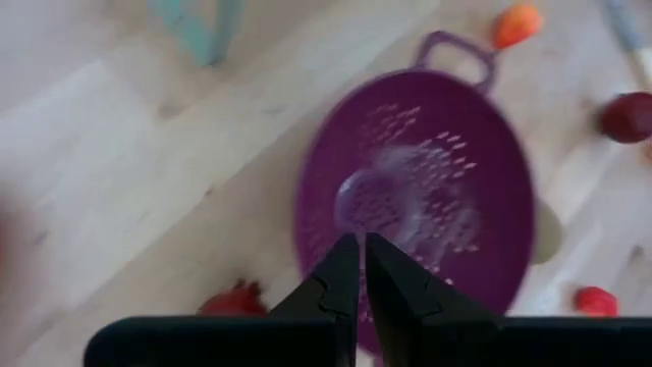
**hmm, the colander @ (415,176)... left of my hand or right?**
right

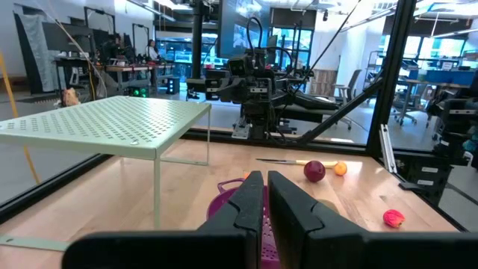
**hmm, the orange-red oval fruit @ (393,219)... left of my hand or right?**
right

